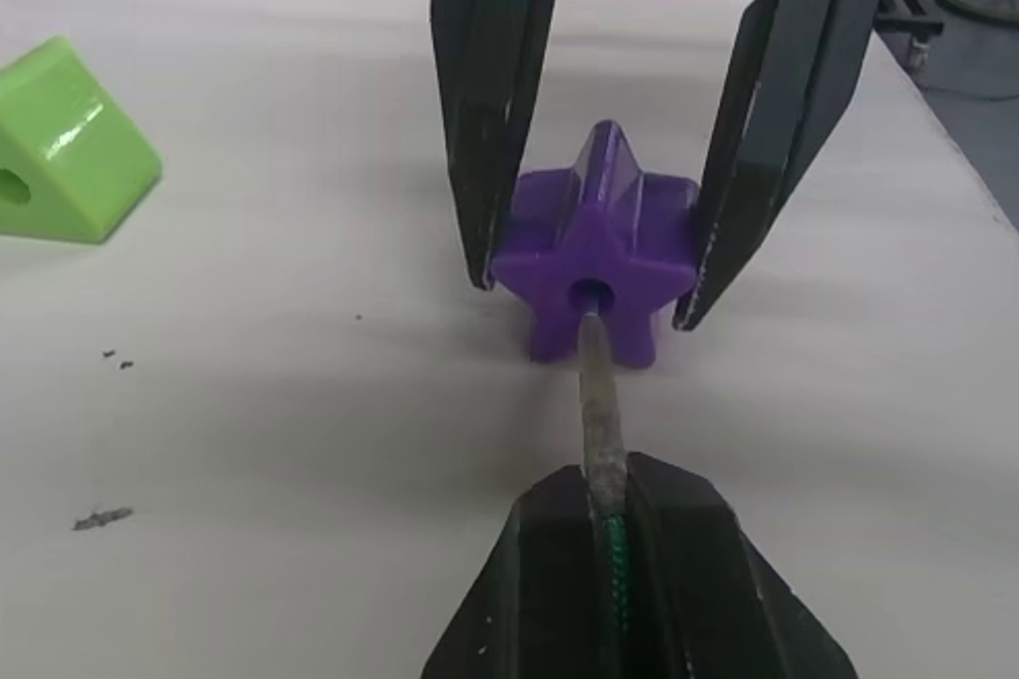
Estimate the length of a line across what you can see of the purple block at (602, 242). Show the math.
Actual size ~ 2.9 cm
Edges: (504, 236), (691, 249)
Apparent size = sqrt((691 - 504)**2 + (249 - 236)**2) = 187 px
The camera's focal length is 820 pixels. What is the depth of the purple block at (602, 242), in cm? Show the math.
Depth = focal length * actual size / apparent size = 820 * 2.9 / 187 = 12.7 cm
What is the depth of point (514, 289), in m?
0.13
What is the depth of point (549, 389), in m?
0.14
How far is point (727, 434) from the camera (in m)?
0.13
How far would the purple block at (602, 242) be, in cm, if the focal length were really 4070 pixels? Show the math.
Depth = focal length * actual size / apparent size = 4070 * 2.9 / 187 = 63.1 cm
